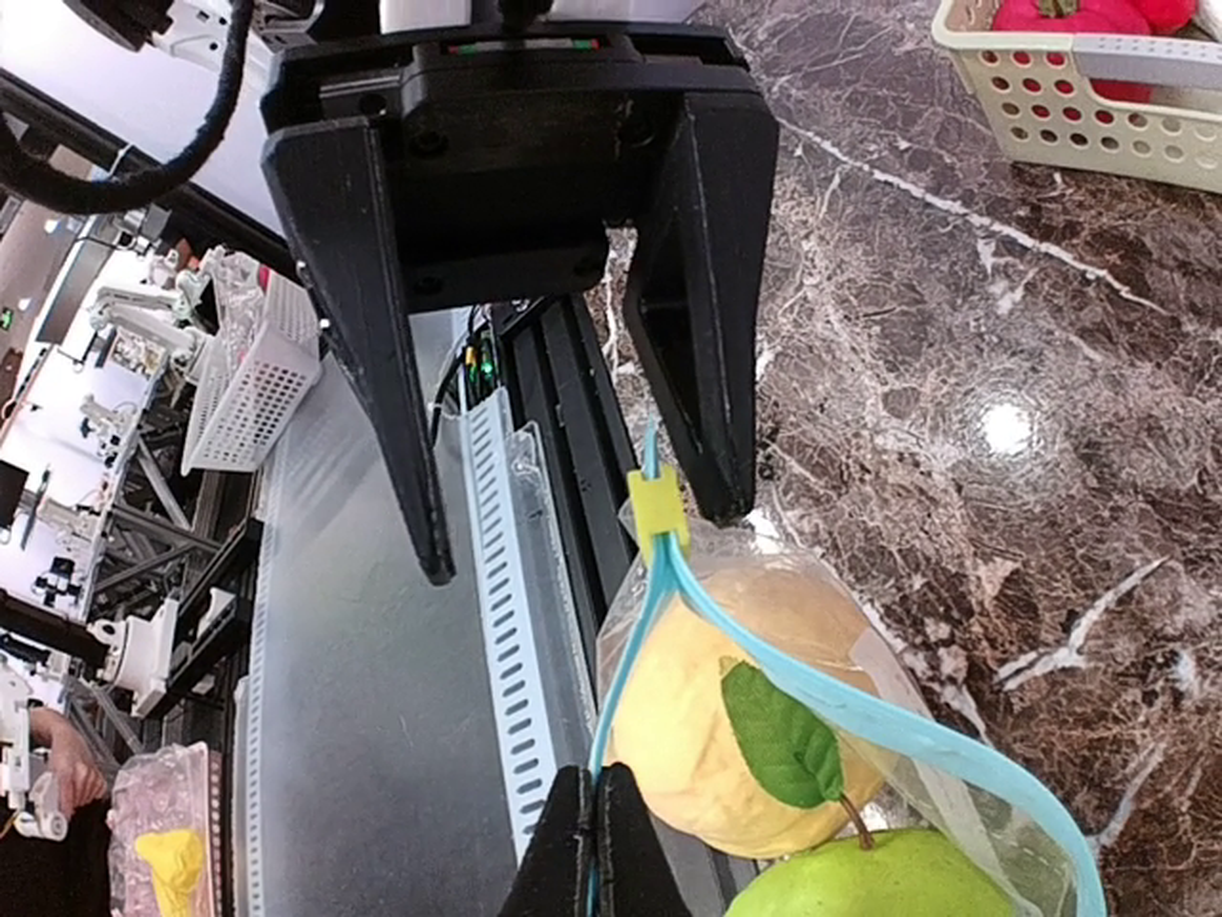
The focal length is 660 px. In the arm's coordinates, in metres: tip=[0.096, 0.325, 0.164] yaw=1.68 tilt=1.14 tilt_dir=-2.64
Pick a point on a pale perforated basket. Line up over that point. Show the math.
Pale perforated basket: at (1028, 77)
Spot straight below the gripper: (884, 785)
Offset right in the image ≈ 0.149 m
Offset up in the image ≈ 0.223 m
Image right, in the arm's axes = (cos(yaw), sin(yaw)) = (cos(1.68), sin(1.68)) = (-0.109, 0.994)
Image up, in the arm's axes = (-sin(yaw), cos(yaw)) = (-0.994, -0.109)
Move = offset right × image right + offset up × image up = 0.149 × (-0.109, 0.994) + 0.223 × (-0.994, -0.109) = (-0.238, 0.124) m
New position = tip + move = (0.096, 0.325) + (-0.238, 0.124) = (-0.142, 0.449) m
Length of the move = √((-0.238)² + 0.124²) = 0.268 m
Lined up already (within 0.02 m)? 0.268 ≥ 0.02, so no
